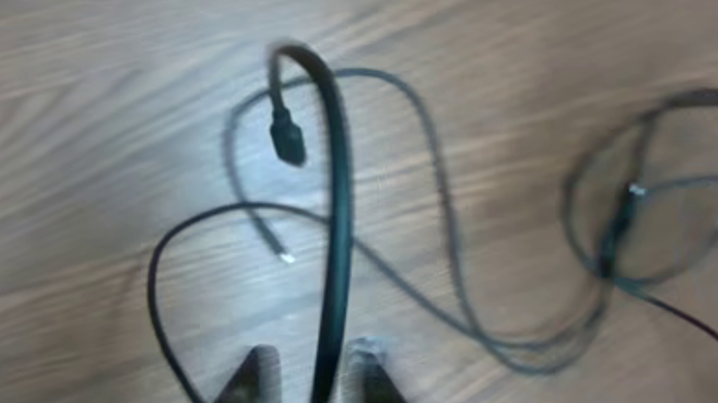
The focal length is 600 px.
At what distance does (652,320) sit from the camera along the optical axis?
52.8cm

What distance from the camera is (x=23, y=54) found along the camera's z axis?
391mm

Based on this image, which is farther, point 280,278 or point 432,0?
point 432,0

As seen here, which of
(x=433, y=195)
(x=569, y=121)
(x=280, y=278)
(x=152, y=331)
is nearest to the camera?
(x=152, y=331)

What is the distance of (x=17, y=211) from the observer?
38.8 cm

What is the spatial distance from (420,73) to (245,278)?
8.20 inches

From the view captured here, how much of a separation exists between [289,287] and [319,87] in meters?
0.150

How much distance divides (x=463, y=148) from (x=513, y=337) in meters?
0.155

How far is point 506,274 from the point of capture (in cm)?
49.0

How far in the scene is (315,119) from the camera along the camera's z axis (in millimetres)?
449

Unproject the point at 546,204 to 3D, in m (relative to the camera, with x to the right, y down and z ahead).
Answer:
(0.152, 0.002, 0.503)

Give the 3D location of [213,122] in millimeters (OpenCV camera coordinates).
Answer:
(-105, -57, 427)

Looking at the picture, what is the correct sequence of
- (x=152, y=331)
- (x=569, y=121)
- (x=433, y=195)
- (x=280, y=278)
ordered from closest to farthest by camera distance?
(x=152, y=331) < (x=280, y=278) < (x=433, y=195) < (x=569, y=121)

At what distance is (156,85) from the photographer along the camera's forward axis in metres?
0.416

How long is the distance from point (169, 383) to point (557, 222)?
1.069 feet

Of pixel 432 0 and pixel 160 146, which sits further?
pixel 432 0

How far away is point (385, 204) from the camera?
1.518 feet

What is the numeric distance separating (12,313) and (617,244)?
1.530 ft

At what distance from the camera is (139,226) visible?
41.0cm

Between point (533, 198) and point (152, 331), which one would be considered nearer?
point (152, 331)

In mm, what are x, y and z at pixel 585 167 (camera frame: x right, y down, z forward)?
(188, -29, 514)

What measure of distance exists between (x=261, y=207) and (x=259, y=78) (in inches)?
3.76

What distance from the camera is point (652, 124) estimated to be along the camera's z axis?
1.755 feet
